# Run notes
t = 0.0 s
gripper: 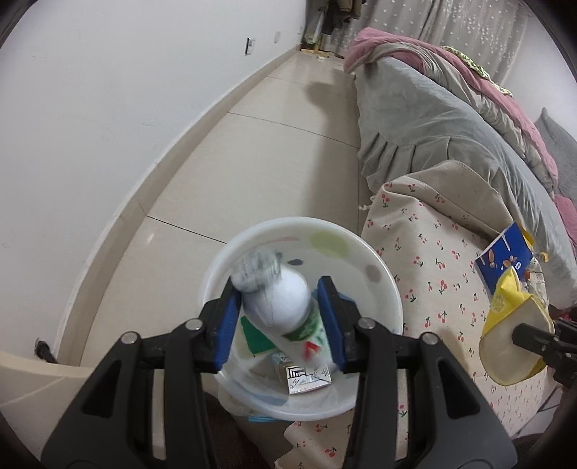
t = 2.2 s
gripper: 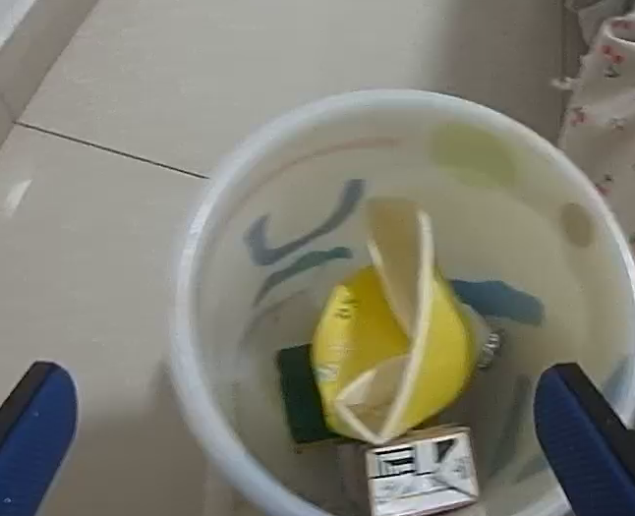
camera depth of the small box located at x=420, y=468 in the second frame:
24 centimeters
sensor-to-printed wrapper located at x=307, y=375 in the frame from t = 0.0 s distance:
19 centimeters
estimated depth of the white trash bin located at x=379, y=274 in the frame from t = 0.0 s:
20 centimeters
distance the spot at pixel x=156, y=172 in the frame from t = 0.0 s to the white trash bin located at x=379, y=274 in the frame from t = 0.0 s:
57 centimeters
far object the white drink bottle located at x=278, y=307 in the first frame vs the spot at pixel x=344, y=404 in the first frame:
the spot at pixel x=344, y=404 in the first frame
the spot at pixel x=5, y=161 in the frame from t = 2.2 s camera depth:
56 centimeters
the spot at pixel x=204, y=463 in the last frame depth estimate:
47 centimeters
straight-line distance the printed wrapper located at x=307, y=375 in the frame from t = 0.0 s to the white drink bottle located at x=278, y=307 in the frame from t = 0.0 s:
15 centimeters
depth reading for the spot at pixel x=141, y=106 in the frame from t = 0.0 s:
38 centimeters
